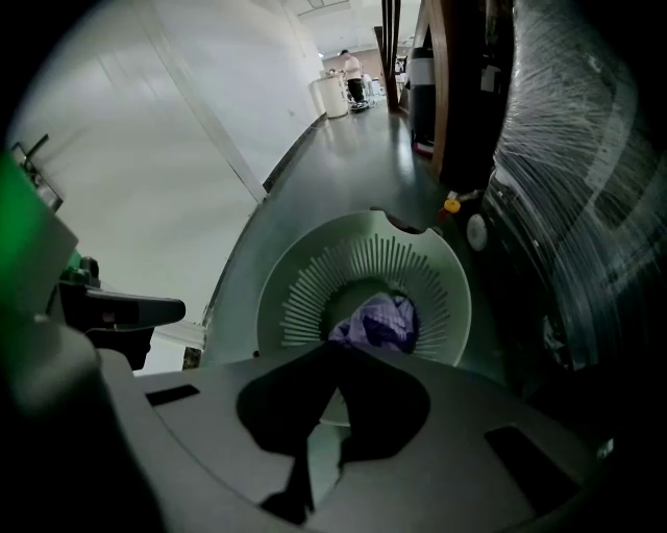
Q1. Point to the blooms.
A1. I can't find the blooms in this picture.

Q2. Point to the purple clothes, then give the depth in inches.
A2. column 380, row 322, 14.8 inches

Q3. Do you have the basket in sight?
A3. yep

